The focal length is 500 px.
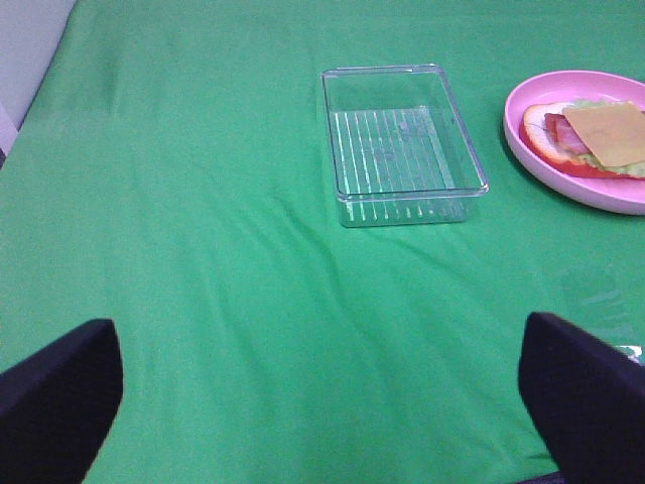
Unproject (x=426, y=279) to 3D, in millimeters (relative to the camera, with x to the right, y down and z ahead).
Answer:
(92, 51, 429)

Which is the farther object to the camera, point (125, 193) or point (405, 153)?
point (405, 153)

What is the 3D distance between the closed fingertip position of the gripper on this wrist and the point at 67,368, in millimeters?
54

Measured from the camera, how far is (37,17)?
0.61m

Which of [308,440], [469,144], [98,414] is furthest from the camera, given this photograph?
[469,144]

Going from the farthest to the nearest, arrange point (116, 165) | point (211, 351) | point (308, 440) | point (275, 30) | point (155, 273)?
point (275, 30) → point (116, 165) → point (155, 273) → point (211, 351) → point (308, 440)

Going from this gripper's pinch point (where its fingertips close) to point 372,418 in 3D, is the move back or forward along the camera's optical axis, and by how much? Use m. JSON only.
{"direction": "forward", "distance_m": 0.234}

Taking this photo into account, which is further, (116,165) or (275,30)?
(275,30)

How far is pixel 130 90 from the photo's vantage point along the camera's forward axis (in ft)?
1.95

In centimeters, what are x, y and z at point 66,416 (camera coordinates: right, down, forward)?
(-4.9, 3.8, 9.6)

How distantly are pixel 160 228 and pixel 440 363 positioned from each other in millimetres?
272

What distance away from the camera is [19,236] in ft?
1.49

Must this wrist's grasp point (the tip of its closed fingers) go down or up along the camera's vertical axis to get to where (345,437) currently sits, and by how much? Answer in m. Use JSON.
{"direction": "down", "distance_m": 0.118}

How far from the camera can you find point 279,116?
568 mm

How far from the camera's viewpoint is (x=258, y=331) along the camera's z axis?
1.299 ft

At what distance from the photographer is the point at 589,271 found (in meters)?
0.44

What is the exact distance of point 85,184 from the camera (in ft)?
1.63

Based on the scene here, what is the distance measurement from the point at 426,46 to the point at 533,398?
61.9cm

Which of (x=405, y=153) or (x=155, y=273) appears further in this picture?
(x=405, y=153)

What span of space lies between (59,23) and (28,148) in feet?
0.77

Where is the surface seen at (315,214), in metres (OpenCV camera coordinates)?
(-0.004, -0.006, 0.475)

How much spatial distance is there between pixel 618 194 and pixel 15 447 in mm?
530

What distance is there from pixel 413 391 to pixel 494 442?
0.203ft

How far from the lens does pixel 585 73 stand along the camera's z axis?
1.898 feet

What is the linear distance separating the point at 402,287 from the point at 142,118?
13.73 inches

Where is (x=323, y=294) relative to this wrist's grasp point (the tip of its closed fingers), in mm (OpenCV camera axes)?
(2, 31, 297)

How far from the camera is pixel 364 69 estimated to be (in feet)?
1.79
